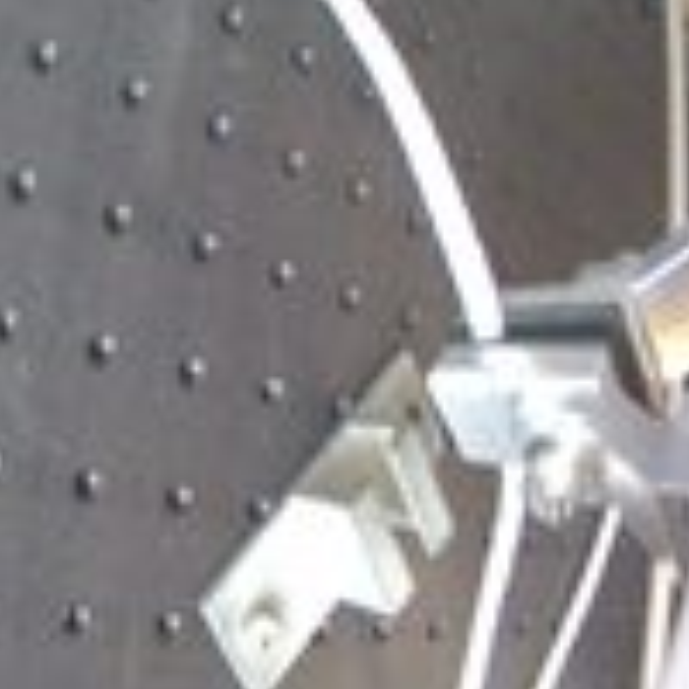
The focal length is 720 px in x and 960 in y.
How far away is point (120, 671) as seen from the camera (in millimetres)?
166

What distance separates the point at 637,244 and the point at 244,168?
0.717 ft

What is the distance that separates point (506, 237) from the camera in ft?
0.869

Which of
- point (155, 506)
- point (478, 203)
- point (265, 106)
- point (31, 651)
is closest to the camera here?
point (31, 651)

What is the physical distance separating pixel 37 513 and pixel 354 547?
0.079m

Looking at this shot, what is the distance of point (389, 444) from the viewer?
0.191 meters

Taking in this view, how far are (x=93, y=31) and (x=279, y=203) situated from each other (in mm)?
63

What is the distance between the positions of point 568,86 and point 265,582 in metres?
0.207

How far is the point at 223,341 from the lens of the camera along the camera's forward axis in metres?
0.188

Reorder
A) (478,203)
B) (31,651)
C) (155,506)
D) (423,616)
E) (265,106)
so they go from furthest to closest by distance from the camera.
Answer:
(478,203) > (423,616) > (265,106) > (155,506) > (31,651)

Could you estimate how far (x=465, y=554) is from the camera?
0.246 meters

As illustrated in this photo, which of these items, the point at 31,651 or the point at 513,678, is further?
the point at 513,678

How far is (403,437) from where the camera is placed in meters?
0.191

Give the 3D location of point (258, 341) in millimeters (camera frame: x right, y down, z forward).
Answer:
(-23, -1, 195)

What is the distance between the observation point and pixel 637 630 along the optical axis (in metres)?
0.327

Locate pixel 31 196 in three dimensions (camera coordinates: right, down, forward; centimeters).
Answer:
(-7.3, -2.6, 15.6)

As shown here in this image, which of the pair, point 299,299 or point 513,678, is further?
point 513,678

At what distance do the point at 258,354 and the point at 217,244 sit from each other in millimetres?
25

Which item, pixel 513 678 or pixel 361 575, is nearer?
pixel 361 575

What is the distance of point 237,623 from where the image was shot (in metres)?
0.185

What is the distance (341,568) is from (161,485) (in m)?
0.052

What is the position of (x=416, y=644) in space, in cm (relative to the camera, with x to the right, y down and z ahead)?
(2.4, 7.4, 22.9)

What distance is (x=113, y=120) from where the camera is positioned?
170mm
